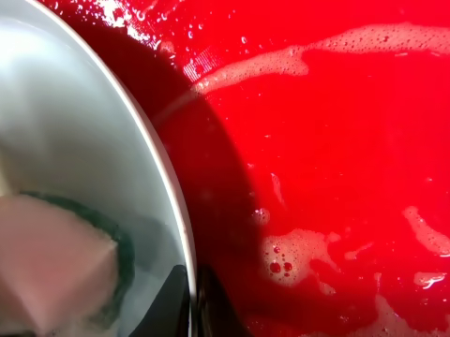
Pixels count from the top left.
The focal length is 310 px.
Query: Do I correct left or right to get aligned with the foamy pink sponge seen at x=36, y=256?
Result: left
